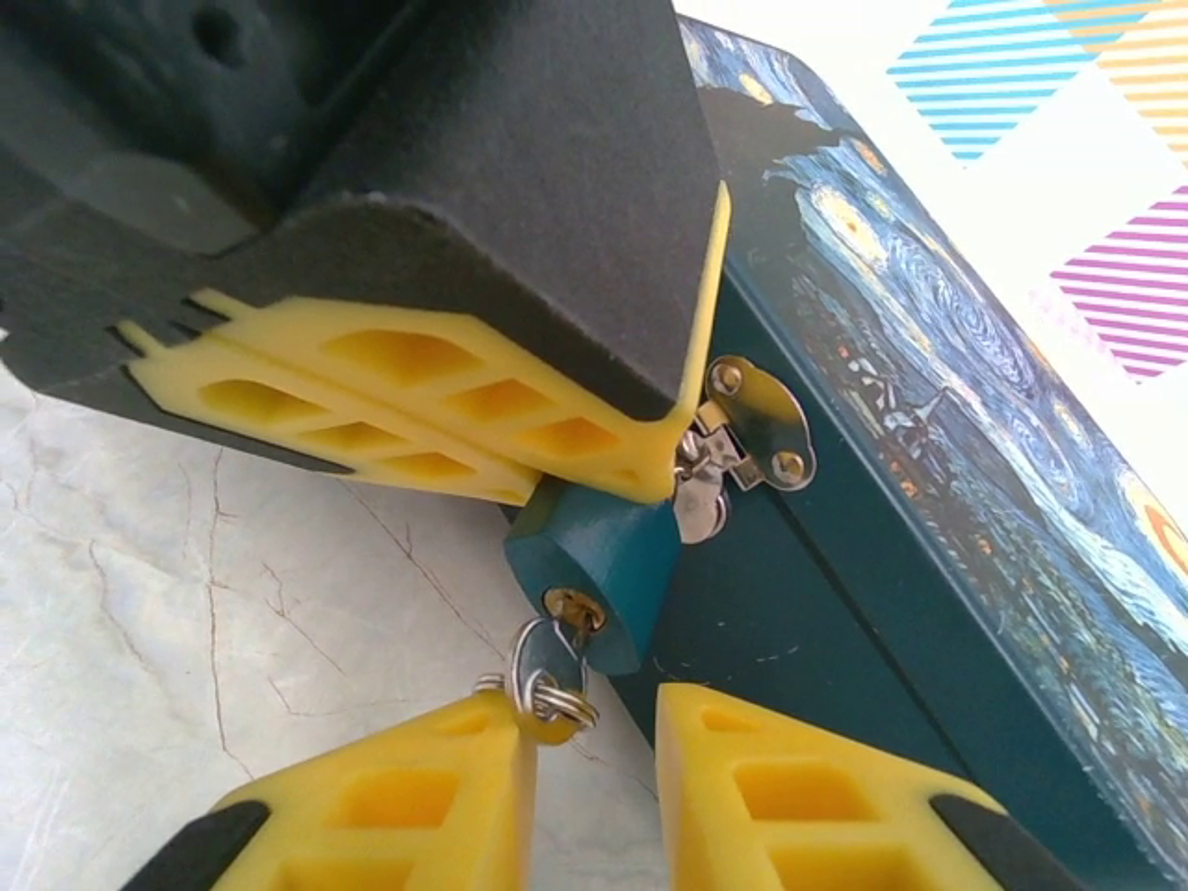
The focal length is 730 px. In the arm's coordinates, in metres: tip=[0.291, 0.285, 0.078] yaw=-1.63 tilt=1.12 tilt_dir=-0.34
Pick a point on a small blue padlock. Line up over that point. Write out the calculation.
Small blue padlock: pixel (591, 554)
Going straight down, the gripper lands at: (426, 792)
Offset right in the image ≈ -0.010 m (measured parallel to the ground, though from here the point appears right of the landing spot)
Offset up in the image ≈ 0.015 m
Image right, in the arm's axes = (cos(yaw), sin(yaw)) = (cos(-1.63), sin(-1.63)) = (-0.059, -0.998)
Image up, in the arm's axes = (-sin(yaw), cos(yaw)) = (0.998, -0.059)
Move = offset right × image right + offset up × image up = -0.010 × (-0.059, -0.998) + 0.015 × (0.998, -0.059) = (0.016, 0.009) m
New position = tip + move = (0.291, 0.285) + (0.016, 0.009) = (0.307, 0.294) m
Length of the move = √(0.016² + 0.009²) = 0.018 m
Lined up already (within 0.02 m)? 0.018 < 0.02, so yes
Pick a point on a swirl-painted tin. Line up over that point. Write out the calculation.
Swirl-painted tin: pixel (929, 485)
Going straight down, the gripper lands at: (426, 792)
Offset right in the image ≈ 0.041 m
Offset up in the image ≈ 0.033 m
Image right, in the arm's axes = (cos(yaw), sin(yaw)) = (cos(-1.63), sin(-1.63)) = (-0.059, -0.998)
Image up, in the arm's axes = (-sin(yaw), cos(yaw)) = (0.998, -0.059)
Move = offset right × image right + offset up × image up = 0.041 × (-0.059, -0.998) + 0.033 × (0.998, -0.059) = (0.031, -0.043) m
New position = tip + move = (0.291, 0.285) + (0.031, -0.043) = (0.322, 0.242) m
Length of the move = √(0.031² + (-0.043)²) = 0.053 m
Lined up already (within 0.02 m)? 0.053 ≥ 0.02, so no
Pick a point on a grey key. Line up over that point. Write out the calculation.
Grey key: pixel (552, 654)
Going straight down, the gripper lands at: (426, 792)
Offset right in the image ≈ -0.010 m (measured parallel to the ground, though from here the point appears right of the landing spot)
Offset up in the image ≈ 0.005 m
Image right, in the arm's axes = (cos(yaw), sin(yaw)) = (cos(-1.63), sin(-1.63)) = (-0.059, -0.998)
Image up, in the arm's axes = (-sin(yaw), cos(yaw)) = (0.998, -0.059)
Move = offset right × image right + offset up × image up = -0.010 × (-0.059, -0.998) + 0.005 × (0.998, -0.059) = (0.006, 0.010) m
New position = tip + move = (0.291, 0.285) + (0.006, 0.010) = (0.297, 0.295) m
Length of the move = √(0.006² + 0.010²) = 0.012 m
Lined up already (within 0.02 m)? 0.012 < 0.02, so yes
